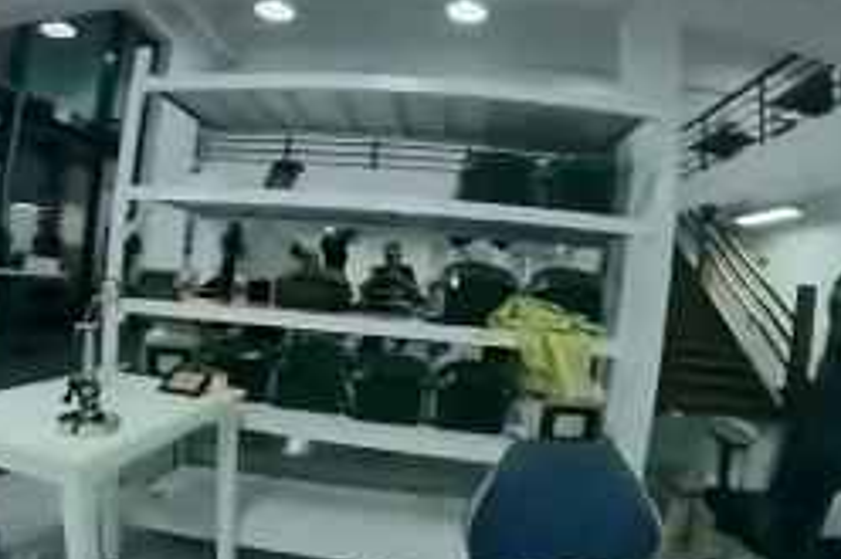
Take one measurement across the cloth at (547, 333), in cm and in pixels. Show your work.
Real size ≈ 37.8 cm
Edges: (521, 295), (587, 390)
Size in pixels = √((587 - 521)² + (390 - 295)²) = 116 px
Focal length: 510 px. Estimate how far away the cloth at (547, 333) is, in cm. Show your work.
Depth = focal length · real size / size in pixels = 510 · 37.8 / 116 = 166.2 cm
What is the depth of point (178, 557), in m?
1.798
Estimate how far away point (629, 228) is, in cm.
158.2
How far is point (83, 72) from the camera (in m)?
5.318
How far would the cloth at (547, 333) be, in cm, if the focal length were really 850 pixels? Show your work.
Depth = focal length · real size / size in pixels = 850 · 37.8 / 116 = 277.0 cm
